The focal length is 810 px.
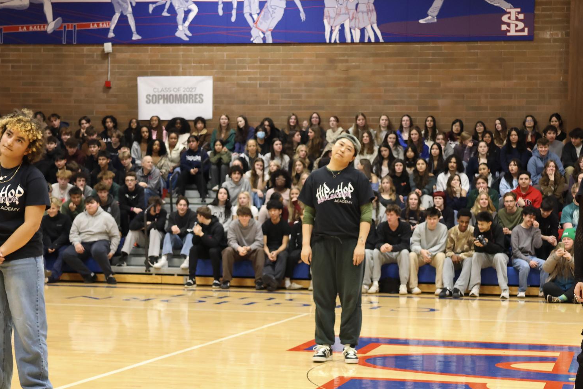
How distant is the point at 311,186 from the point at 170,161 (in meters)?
9.84

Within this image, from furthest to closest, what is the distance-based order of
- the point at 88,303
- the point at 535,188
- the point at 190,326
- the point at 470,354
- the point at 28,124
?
the point at 535,188 > the point at 88,303 > the point at 190,326 > the point at 470,354 > the point at 28,124

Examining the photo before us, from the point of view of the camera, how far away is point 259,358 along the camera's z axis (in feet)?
21.3

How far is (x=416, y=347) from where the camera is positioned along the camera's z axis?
22.9ft

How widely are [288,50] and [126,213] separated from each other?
5.38 meters

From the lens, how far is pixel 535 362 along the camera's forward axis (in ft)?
20.9

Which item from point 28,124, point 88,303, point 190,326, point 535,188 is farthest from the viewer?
point 535,188

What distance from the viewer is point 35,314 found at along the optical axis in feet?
15.5

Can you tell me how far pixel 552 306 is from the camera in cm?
1029

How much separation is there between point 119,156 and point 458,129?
256 inches

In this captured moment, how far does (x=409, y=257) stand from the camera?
38.8 feet

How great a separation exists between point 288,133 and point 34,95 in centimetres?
624

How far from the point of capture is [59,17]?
18.1 metres

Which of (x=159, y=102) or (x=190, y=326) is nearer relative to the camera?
(x=190, y=326)

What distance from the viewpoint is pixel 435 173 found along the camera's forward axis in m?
14.3

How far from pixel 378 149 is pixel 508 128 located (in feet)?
8.79

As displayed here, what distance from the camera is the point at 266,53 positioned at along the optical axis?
1718 centimetres

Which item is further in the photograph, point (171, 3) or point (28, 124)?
point (171, 3)

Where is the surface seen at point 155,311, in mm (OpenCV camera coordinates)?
(-1558, 1346, 9361)

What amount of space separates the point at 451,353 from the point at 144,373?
2.54m

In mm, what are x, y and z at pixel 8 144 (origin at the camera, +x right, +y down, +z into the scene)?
(-1633, -286, 4763)

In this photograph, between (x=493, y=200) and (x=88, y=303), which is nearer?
(x=88, y=303)

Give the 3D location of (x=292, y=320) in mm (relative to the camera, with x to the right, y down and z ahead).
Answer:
(15, 1364, 8741)
